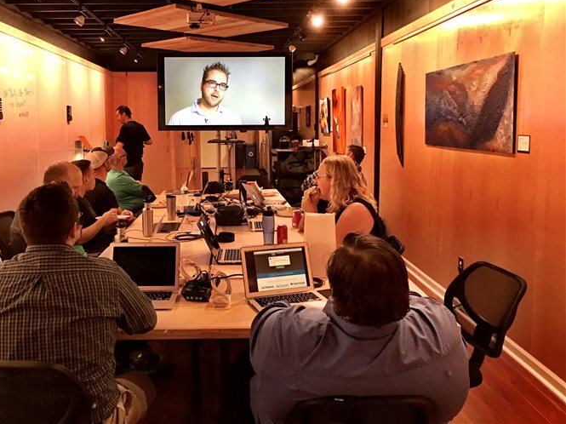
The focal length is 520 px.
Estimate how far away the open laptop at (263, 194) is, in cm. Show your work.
Edge pixels: (242, 186), (285, 202)
True span ≈ 41.3 cm
Span in pixels = √((285 − 242)² + (202 − 186)²) = 46 px
Distance = focal length × true span ÷ span in pixels = 520 × 41.3 ÷ 46 = 466.9 cm
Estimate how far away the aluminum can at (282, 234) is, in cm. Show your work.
Edge pixels: (281, 224), (282, 244)
True span ≈ 11.8 cm
Span in pixels = √((282 − 281)² + (244 − 224)²) = 20 px
Distance = focal length × true span ÷ span in pixels = 520 × 11.8 ÷ 20 = 306.8 cm
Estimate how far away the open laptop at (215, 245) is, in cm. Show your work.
Edge pixels: (198, 220), (241, 264)
True span ≈ 35.0 cm
Span in pixels = √((241 − 198)² + (264 − 220)²) = 62 px
Distance = focal length × true span ÷ span in pixels = 520 × 35.0 ÷ 62 = 293.5 cm
